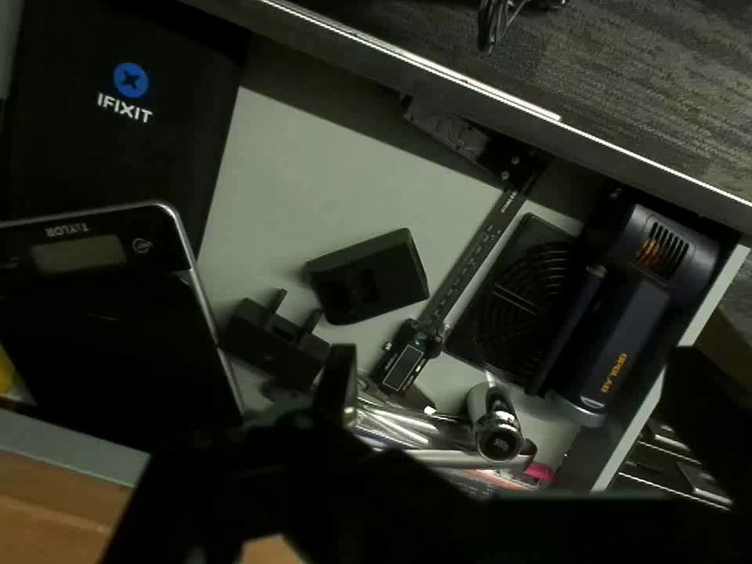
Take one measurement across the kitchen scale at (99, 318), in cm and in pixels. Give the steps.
Real size ≈ 15.7 cm
Edges: (8, 354), (205, 296)
Apparent size = √((205 − 8)² + (354 − 296)²) = 205 px
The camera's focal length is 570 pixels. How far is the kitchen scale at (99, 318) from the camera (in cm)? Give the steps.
Distance = focal length × real size ÷ apparent size = 570 × 15.7 ÷ 205 = 43.7 cm
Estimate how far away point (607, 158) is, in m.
0.35
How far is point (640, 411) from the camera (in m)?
0.43
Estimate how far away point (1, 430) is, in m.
0.37
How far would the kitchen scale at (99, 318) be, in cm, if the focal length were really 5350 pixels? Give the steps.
Distance = focal length × real size ÷ apparent size = 5350 × 15.7 ÷ 205 = 409.7 cm
